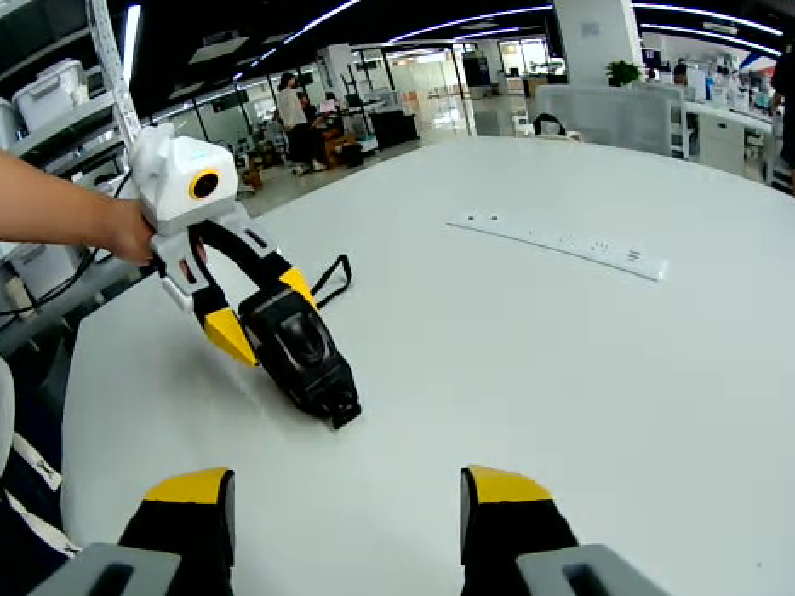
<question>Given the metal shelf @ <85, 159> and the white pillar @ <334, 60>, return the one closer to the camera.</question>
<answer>The metal shelf</answer>
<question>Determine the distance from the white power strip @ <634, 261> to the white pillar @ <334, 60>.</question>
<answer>6003 mm</answer>
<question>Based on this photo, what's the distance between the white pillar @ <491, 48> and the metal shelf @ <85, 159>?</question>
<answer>5934 mm</answer>
